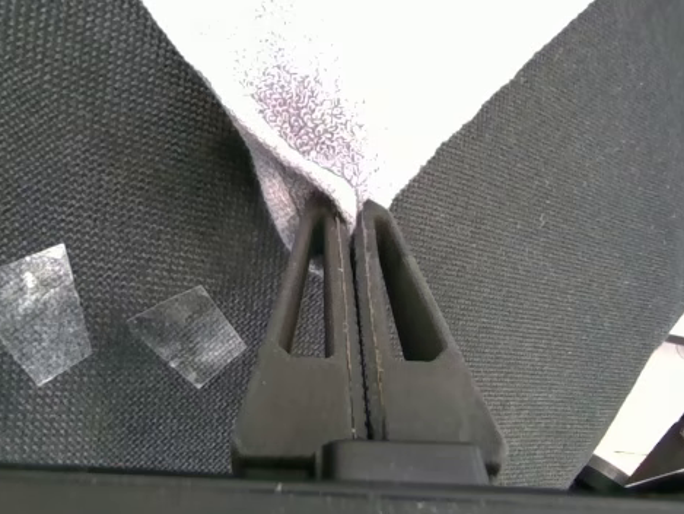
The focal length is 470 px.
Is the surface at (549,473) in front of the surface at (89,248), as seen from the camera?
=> Nope
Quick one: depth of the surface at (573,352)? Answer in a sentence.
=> Along the camera's viewing axis, the surface at (573,352) is 21.2 cm out.
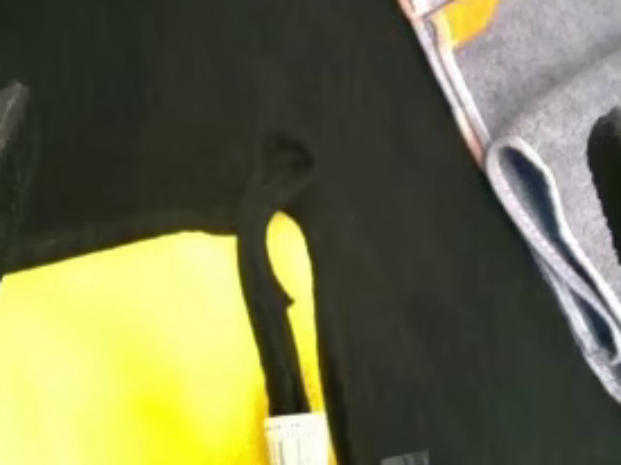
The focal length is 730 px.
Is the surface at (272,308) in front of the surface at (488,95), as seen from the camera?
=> Yep
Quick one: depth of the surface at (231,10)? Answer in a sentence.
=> Along the camera's viewing axis, the surface at (231,10) is 30.6 cm out.
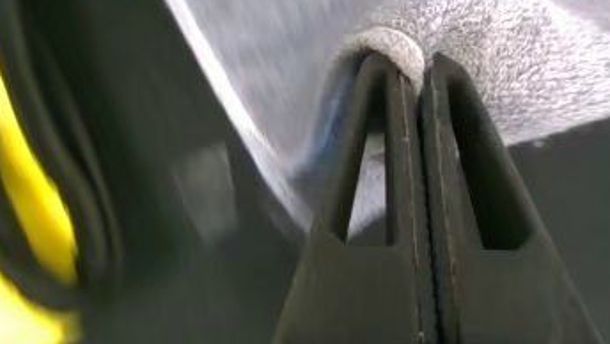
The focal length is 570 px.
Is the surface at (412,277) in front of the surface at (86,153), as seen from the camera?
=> Yep
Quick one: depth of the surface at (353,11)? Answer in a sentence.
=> Along the camera's viewing axis, the surface at (353,11) is 22.1 cm out.
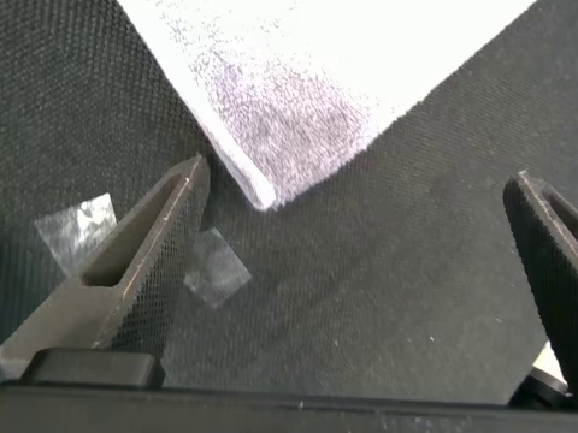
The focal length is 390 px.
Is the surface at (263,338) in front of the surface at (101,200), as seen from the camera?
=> Nope
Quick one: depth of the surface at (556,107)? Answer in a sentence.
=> Along the camera's viewing axis, the surface at (556,107) is 20.7 cm out.
